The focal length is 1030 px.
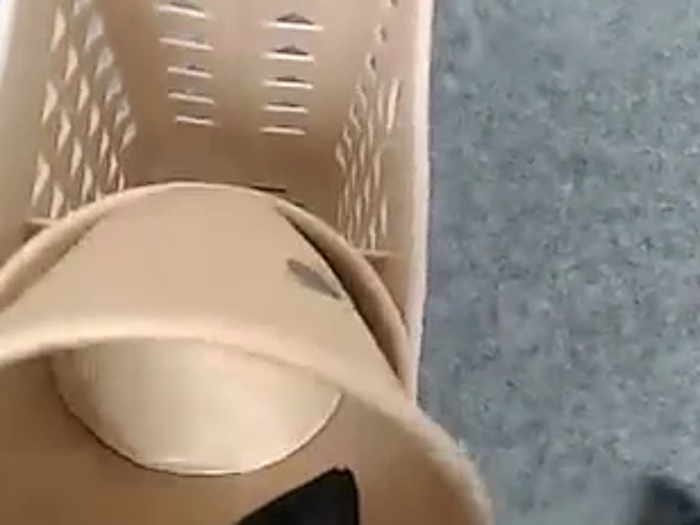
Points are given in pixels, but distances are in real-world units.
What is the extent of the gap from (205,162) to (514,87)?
4.46 inches

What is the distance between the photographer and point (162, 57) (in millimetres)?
270

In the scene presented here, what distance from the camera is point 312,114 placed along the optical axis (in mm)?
296

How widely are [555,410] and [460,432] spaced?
1.34 inches

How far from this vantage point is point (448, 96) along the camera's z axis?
1.194 ft

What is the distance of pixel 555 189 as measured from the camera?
35.9 cm

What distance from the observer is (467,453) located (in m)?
0.34

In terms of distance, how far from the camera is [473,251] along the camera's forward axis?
1.157 feet

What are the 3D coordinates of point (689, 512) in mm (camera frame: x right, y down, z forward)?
(40, 29, 118)

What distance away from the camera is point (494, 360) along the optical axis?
1.135 feet

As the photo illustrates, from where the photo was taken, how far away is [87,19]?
23.2 cm

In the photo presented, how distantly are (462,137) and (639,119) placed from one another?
6.5 centimetres

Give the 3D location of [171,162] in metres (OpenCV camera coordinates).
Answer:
(-0.055, -0.031, 0.328)

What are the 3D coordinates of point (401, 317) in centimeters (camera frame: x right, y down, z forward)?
(0.9, 1.0, 18.6)

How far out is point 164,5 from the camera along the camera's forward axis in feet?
0.81

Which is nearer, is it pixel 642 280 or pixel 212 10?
pixel 212 10

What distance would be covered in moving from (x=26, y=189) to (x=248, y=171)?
5.51 inches

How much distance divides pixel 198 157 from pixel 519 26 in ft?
0.42
